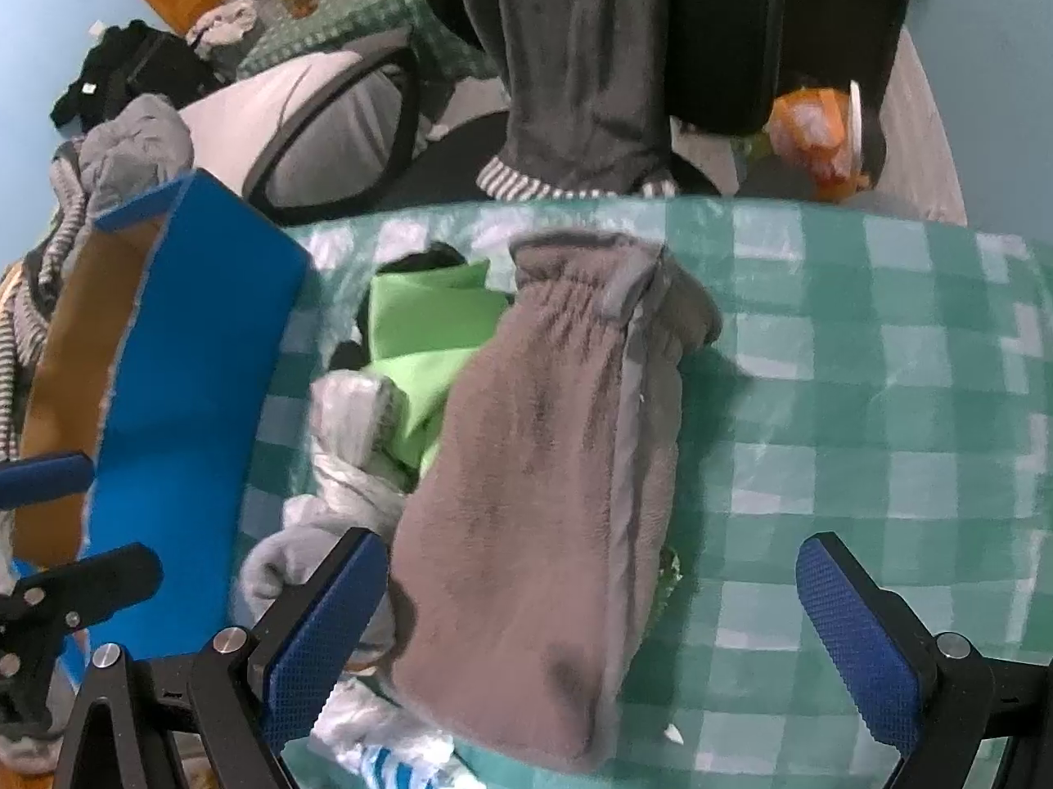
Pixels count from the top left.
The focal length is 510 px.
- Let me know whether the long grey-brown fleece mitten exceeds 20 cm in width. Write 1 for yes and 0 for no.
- 0
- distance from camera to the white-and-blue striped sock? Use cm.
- About 15.5 cm.
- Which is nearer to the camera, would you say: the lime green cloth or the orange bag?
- The lime green cloth.
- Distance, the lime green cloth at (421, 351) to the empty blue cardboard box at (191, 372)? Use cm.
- About 14.2 cm.
